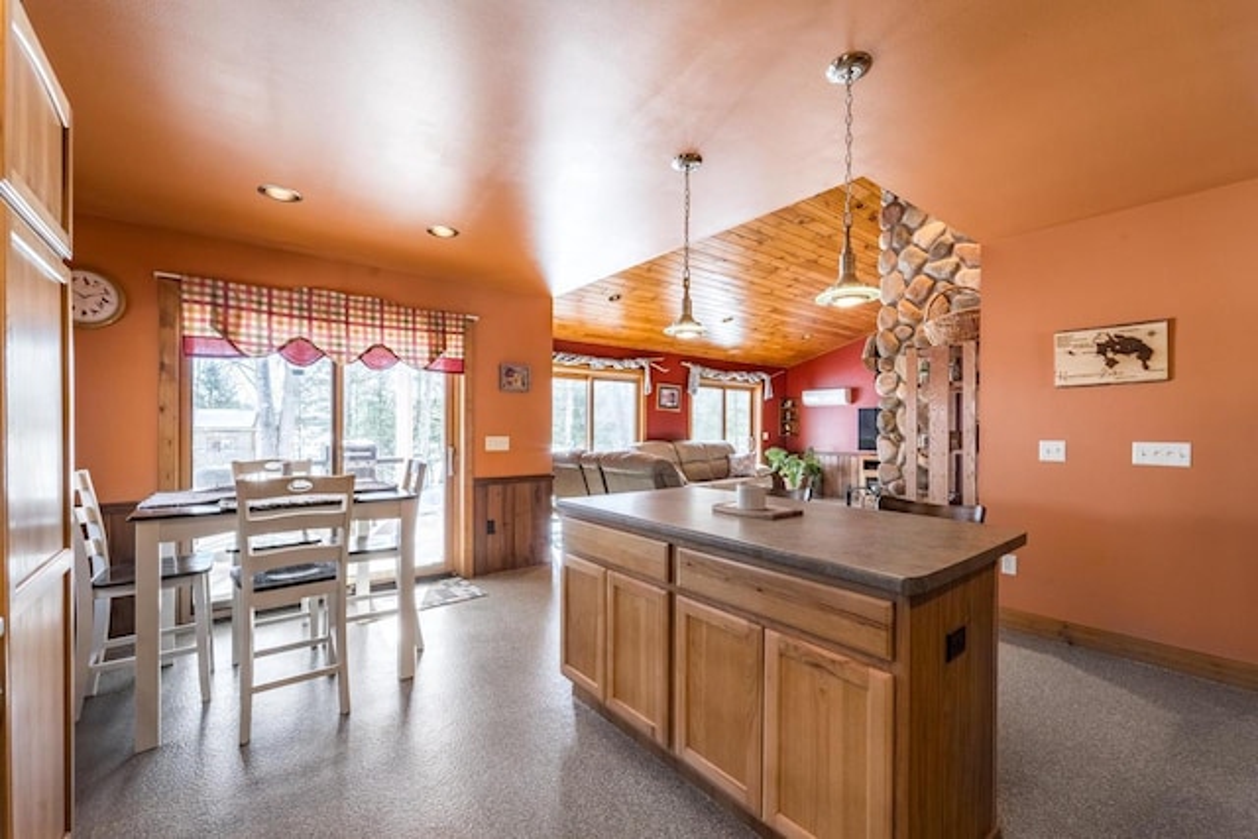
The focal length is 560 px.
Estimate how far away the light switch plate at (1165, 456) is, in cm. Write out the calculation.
Opposite edges: (1131, 454), (1192, 455)
True size ≈ 29.6 cm
Size in pixels = √((1192 - 1131)² + (455 - 454)²) = 61 px
Depth = focal length × true size / size in pixels = 560 × 29.6 / 61 = 271.7 cm
